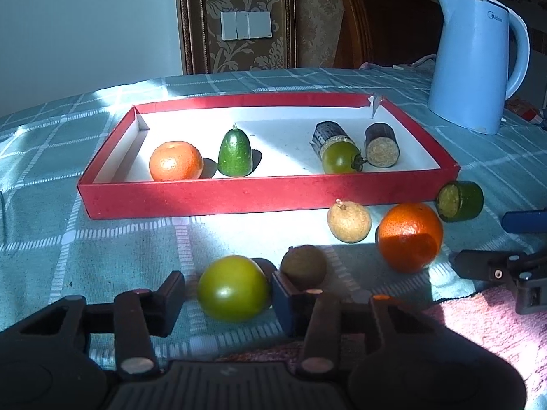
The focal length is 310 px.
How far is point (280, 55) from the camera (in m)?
0.920
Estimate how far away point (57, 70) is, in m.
0.696
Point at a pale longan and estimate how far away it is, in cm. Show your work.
Pixel: (349, 221)
Opposite edges: (347, 243), (351, 201)
Apparent span = √((351 − 347)² + (243 − 201)²) = 42 px
True span ≈ 2.7 cm
Distance = focal length × true span / apparent span = 310 × 2.7 / 42 = 19.9 cm
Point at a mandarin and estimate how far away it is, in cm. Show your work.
Pixel: (176, 161)
Opposite edges: (148, 162), (202, 159)
Apparent span = √((202 − 148)² + (162 − 159)²) = 54 px
True span ≈ 4.3 cm
Distance = focal length × true span / apparent span = 310 × 4.3 / 54 = 24.7 cm
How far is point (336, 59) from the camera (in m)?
1.066
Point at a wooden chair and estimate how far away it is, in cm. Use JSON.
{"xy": [372, 21], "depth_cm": 94.5}
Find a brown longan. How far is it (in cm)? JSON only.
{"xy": [304, 266], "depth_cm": 15.7}
